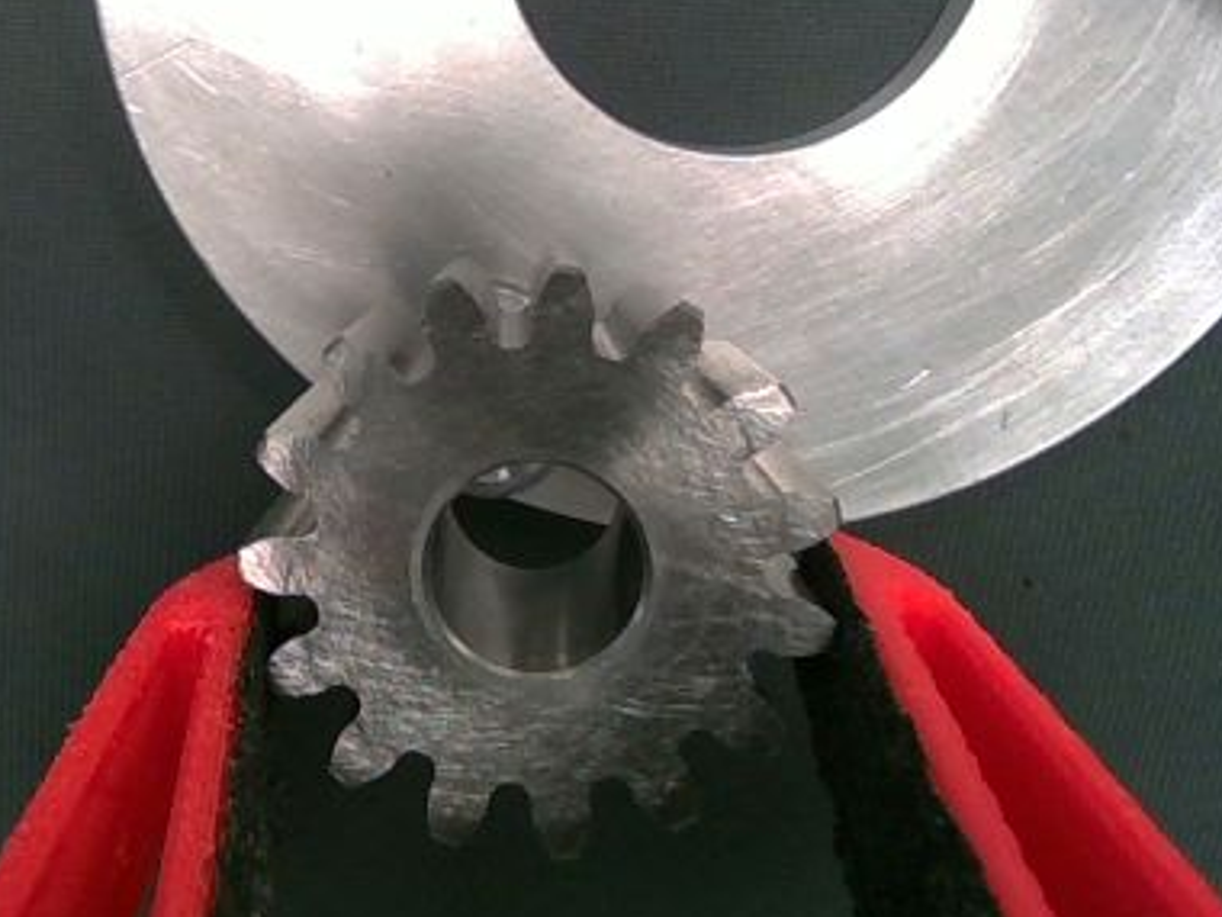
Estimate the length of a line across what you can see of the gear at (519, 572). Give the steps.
Physical size ≈ 4.1 cm
Opposite edges: (338, 776), (721, 346)
Size in pixels = √((721 − 338)² + (776 − 346)²) = 576 px
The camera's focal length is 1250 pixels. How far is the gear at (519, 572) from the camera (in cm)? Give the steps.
Depth = focal length × physical size ÷ size in pixels = 1250 × 4.1 ÷ 576 = 8.9 cm
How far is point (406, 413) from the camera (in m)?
0.08
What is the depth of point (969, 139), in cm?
12.8
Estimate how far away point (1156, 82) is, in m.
0.13
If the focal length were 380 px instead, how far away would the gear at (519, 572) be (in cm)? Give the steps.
Depth = focal length × physical size ÷ size in pixels = 380 × 4.1 ÷ 576 = 2.7 cm
